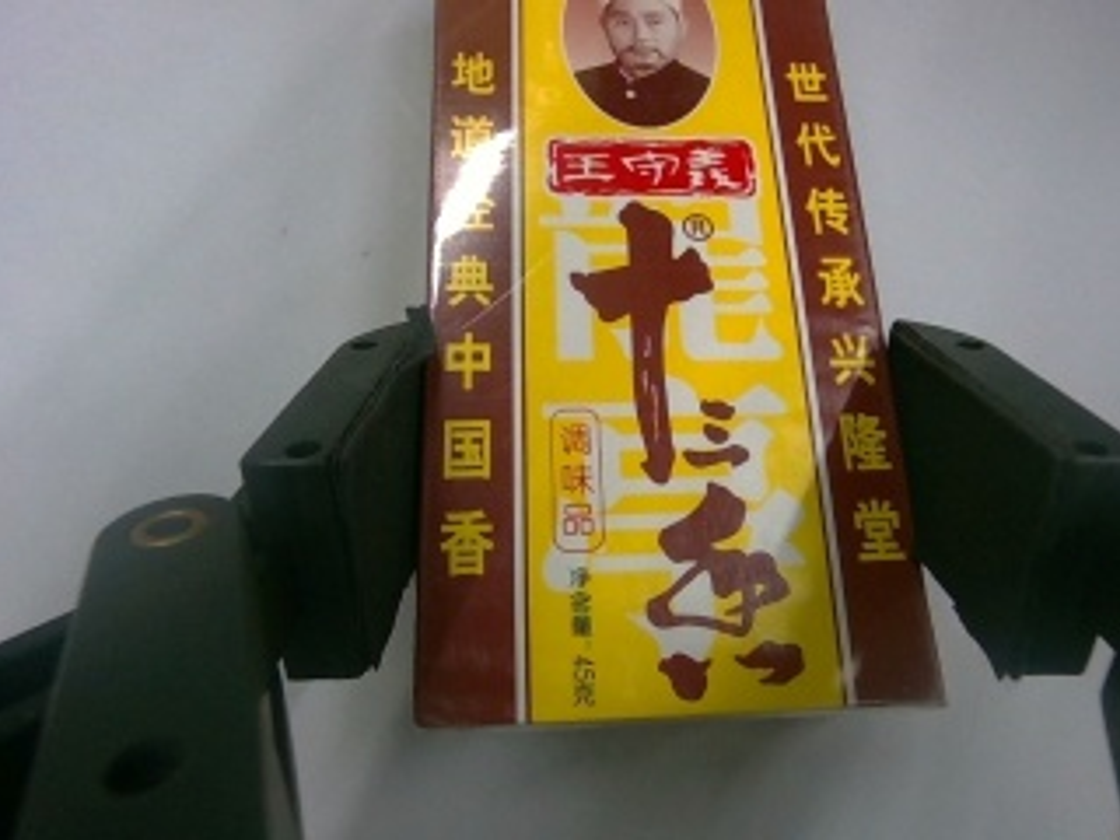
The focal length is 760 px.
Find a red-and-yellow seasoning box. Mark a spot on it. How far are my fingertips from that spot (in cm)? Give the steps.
Where the fingertips would meet: at (642, 387), depth ≈ 10.8 cm
Red-and-yellow seasoning box: at (666, 568), depth ≈ 8.0 cm
Forward = object depth - fingertip depth = 8.0 - 10.8 = -2.8 cm
Right of the fingertips ≈ 0.1 cm
Down from the fingertips ≈ 2.0 cm
Total distance = √(forward² + right² + down²) = √((-2.8)² + 0.1² + 2.0²) = 3.4 cm
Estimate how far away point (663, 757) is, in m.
0.104
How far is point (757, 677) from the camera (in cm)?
7.8
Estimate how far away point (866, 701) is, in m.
0.078
